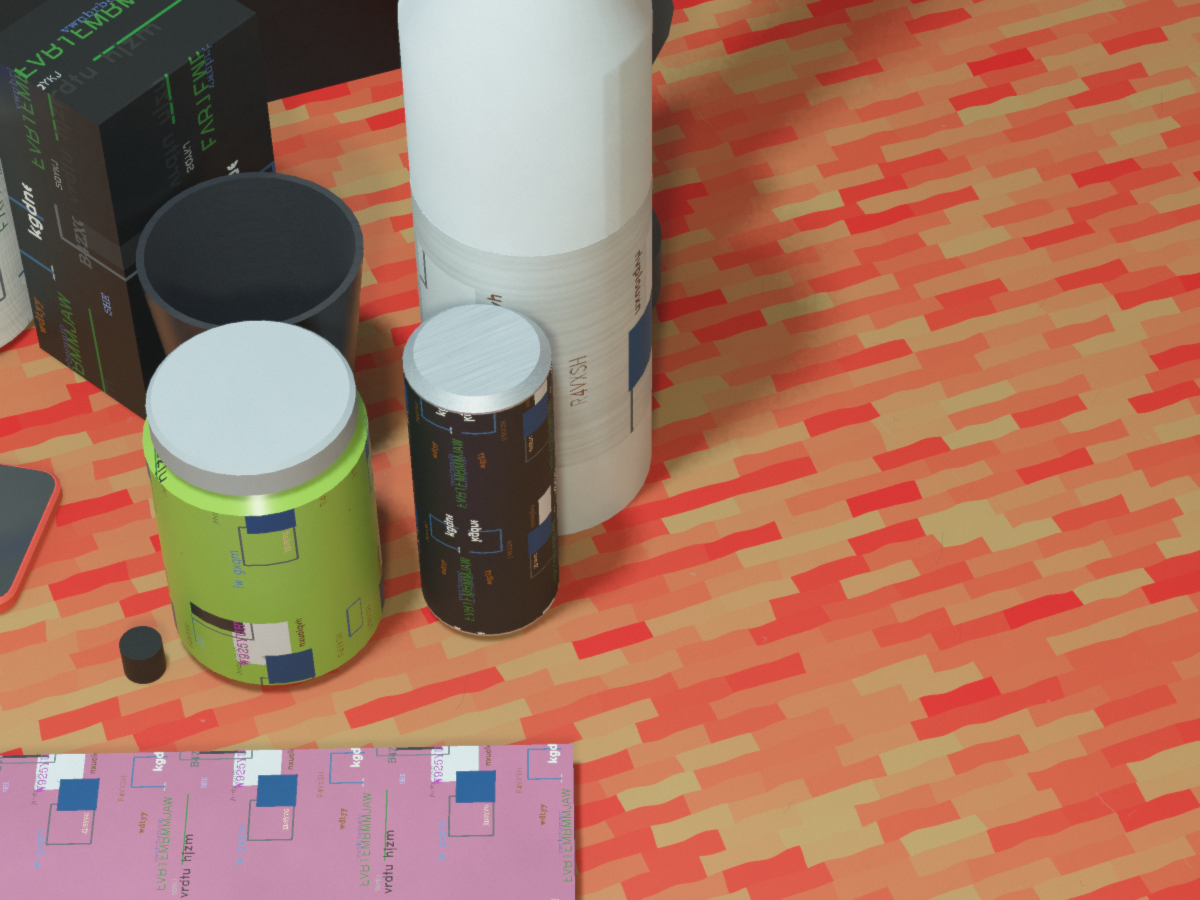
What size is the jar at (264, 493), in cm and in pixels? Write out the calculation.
Actual size: about 13.9 cm
Edge pixels: (238, 322), (293, 682)
Size in the image = sqrt((293 - 238)^2 + (682 - 322)^2) = 364 px
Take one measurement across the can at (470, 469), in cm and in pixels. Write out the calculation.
Actual size: about 5.2 cm
Edge pixels: (412, 472), (555, 467)
Size in the image = sqrt((555 - 412)^2 + (472 - 467)^2) = 143 px
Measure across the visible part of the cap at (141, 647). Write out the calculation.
Actual size: about 2.2 cm
Edge pixels: (137, 626), (148, 683)
Size in the image = sqrt((148 - 137)^2 + (683 - 626)^2) = 58 px
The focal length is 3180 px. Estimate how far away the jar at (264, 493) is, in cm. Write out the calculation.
Distance = focal length * actual size / size in the image = 3180 * 13.9 / 364 = 121.4 cm
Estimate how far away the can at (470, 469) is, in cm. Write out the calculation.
Distance = focal length * actual size / size in the image = 3180 * 5.2 / 143 = 115.6 cm
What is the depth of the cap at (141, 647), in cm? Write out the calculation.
Distance = focal length * actual size / size in the image = 3180 * 2.2 / 58 = 120.6 cm
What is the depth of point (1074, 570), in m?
1.228
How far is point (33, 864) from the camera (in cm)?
112.8
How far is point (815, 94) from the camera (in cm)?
141.0
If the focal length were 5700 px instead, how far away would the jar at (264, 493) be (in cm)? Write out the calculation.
Distance = focal length * actual size / size in the image = 5700 * 13.9 / 364 = 217.7 cm
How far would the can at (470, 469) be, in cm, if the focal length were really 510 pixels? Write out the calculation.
Distance = focal length * actual size / size in the image = 510 * 5.2 / 143 = 18.5 cm
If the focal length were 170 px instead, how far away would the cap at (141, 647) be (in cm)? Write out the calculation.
Distance = focal length * actual size / size in the image = 170 * 2.2 / 58 = 6.4 cm
